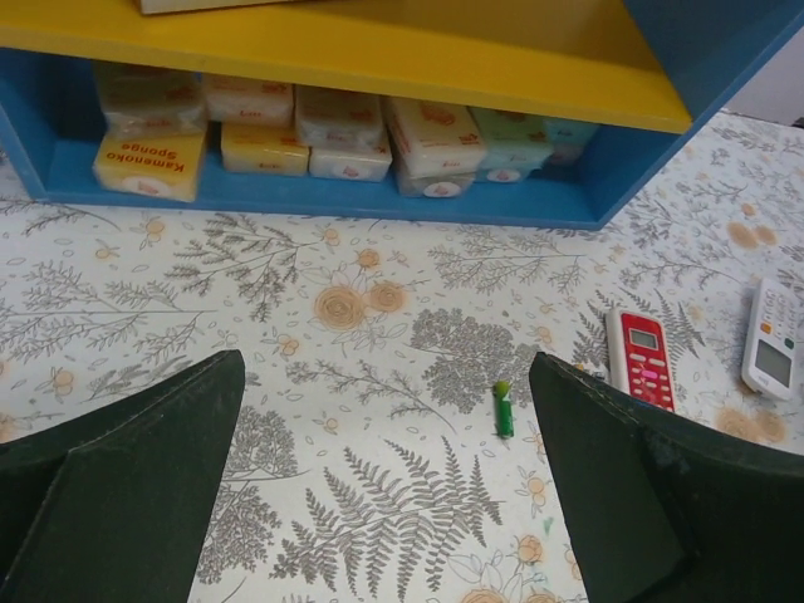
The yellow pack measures 45 mm across.
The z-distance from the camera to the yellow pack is 363 mm.
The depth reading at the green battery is 374 mm.
